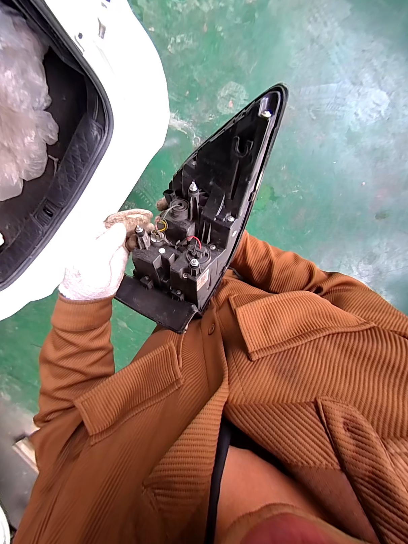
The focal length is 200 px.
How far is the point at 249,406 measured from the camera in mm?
156

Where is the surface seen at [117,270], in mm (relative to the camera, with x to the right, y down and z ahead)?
(-140, -2, 318)

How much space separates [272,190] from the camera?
1.325 meters

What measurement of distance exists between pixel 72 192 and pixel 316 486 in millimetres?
1045

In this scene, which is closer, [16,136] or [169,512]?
[169,512]

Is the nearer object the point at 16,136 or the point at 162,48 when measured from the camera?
the point at 16,136

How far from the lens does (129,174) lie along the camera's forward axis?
0.986 metres

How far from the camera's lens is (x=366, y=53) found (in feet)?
3.733

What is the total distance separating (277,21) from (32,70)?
1386 mm

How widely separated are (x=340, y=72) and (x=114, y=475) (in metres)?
1.934

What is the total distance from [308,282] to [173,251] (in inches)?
10.03

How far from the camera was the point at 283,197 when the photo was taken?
4.338 ft

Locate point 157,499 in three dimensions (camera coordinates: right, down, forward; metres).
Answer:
(-0.030, 0.147, 0.126)

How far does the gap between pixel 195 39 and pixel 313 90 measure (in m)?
0.807

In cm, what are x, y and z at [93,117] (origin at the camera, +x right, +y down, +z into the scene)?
(-42.3, -59.2, 74.8)

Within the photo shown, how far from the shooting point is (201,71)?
4.069ft

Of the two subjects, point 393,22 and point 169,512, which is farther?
point 393,22

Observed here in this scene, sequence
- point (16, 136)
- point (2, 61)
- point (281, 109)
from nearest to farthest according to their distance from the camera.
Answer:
point (281, 109)
point (2, 61)
point (16, 136)

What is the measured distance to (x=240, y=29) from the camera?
1198 millimetres

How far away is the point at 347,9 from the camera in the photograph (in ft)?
3.715

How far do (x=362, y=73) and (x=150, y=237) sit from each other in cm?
174.1

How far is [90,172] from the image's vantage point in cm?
81.2

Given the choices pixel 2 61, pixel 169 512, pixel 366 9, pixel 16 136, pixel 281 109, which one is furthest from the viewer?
pixel 366 9
